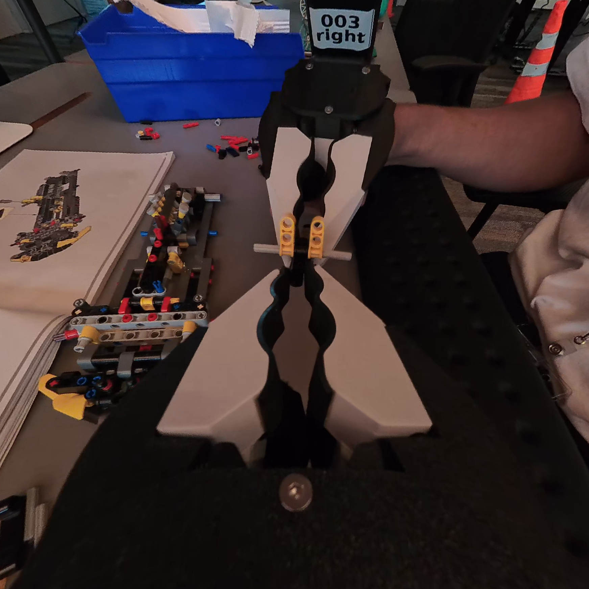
Quick one: depth of the spot at x=382, y=140? Measure in centimeters. Answer in JSON.
Answer:
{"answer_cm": 18.2}
What margin of depth does the spot at x=561, y=58 have over the small sub-assembly located at x=300, y=245? Measure in centimeters. Answer in JSON.
Answer:
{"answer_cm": 282.4}
How far back from the lens is the chassis located at x=151, y=294? Measure in centimeters. Answer in JSON.
Answer:
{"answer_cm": 19.8}
What depth does the camera see the spot at x=316, y=351 at? Measure in centimeters. Answer in JSON.
Answer:
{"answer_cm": 20.0}
Let me check the distance from the chassis located at x=151, y=294 to the small sub-assembly located at x=300, y=245. Measure in centimeters. Answer in JSON.
Answer:
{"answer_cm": 11.8}
Say which is nearer to the lens: the spot at x=301, y=105 or the spot at x=534, y=3. Answer in JSON.
Answer:
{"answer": "spot at x=301, y=105"}
Tell me whether the spot at x=237, y=319 is closer to the camera than the spot at x=10, y=527. Answer in JSON.
Answer:
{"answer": true}
